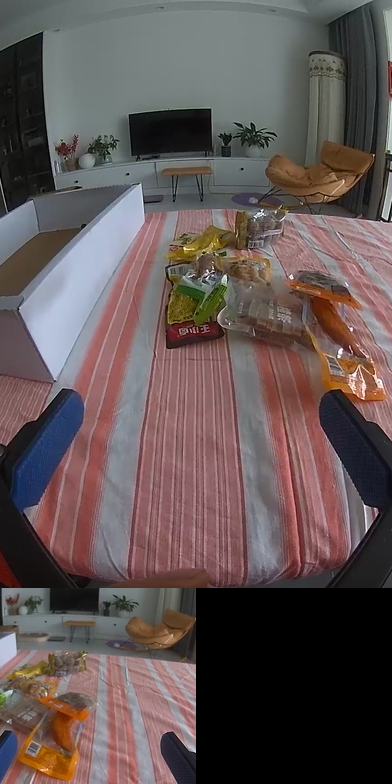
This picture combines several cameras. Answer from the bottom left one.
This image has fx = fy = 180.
Operator: what depth is the orange sausage pack at pixel [58, 736] at
Robot: 0.30 m
Operator: Which is farther from the spot the photo was taken from, the surface at [173, 626] or the surface at [105, 603]?
Robot: the surface at [105, 603]
Operator: I want to know how far the surface at [56, 669] is from the camera.
Robot: 0.53 m
Operator: Range to the surface at [18, 591]?
Robot: 2.69 m
Operator: camera to the surface at [79, 697] distance pls
Robot: 0.40 m
Operator: Which sits in front relative to the camera, the surface at [191, 593] or the surface at [32, 596]?
Robot: the surface at [191, 593]
Operator: dist the surface at [79, 697] to the orange sausage pack at pixel [58, 736]?
Robot: 0.12 m
